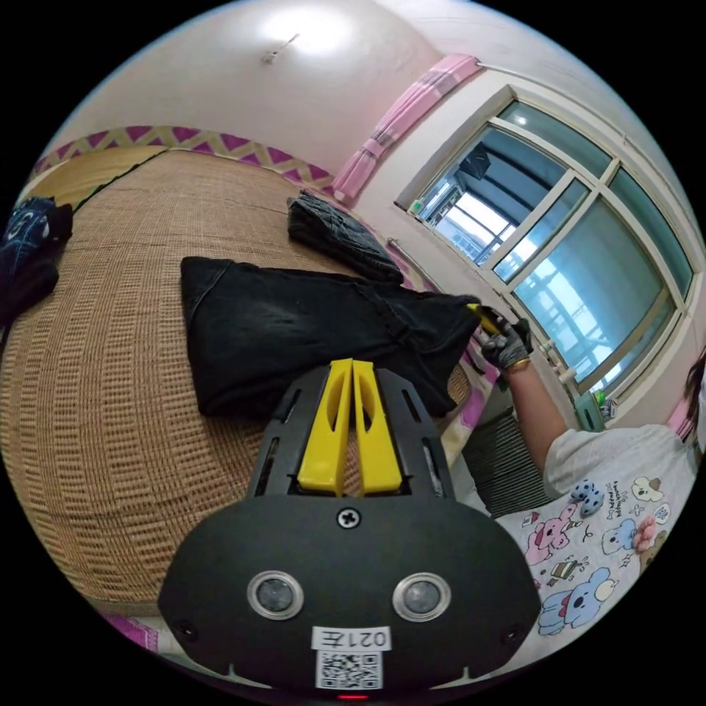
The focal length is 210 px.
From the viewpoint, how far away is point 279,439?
0.075m

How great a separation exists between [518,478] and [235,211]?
1.653 m

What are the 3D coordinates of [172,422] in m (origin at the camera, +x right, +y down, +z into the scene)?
(-0.155, 0.054, 0.131)

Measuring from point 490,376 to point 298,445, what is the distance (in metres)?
0.908

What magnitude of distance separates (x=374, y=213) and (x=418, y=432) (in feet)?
5.888

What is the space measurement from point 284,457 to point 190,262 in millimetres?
309

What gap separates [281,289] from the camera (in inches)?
11.93

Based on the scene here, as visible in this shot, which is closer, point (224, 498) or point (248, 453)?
point (224, 498)

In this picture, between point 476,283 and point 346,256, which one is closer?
point 346,256

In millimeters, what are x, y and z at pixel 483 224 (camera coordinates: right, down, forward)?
(2731, -2849, 3373)

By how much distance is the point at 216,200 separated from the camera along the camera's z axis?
40.4 centimetres

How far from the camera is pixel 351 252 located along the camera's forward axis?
0.514 metres

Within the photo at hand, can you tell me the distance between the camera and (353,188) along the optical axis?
1.430 m

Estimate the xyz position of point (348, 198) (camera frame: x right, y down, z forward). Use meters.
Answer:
(-0.061, -1.434, 1.546)

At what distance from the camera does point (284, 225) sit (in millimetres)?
509

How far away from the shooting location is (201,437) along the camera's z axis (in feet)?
0.458

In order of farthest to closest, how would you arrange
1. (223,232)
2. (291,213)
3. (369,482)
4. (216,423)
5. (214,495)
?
(291,213) > (223,232) > (216,423) > (214,495) > (369,482)

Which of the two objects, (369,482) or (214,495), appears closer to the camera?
(369,482)

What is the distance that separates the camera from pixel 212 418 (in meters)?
0.155

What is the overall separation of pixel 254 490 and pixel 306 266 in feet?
1.433

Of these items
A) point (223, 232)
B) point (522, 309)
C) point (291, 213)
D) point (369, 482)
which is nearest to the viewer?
point (369, 482)

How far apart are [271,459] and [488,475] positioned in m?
1.350

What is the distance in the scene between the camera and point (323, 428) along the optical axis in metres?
0.080
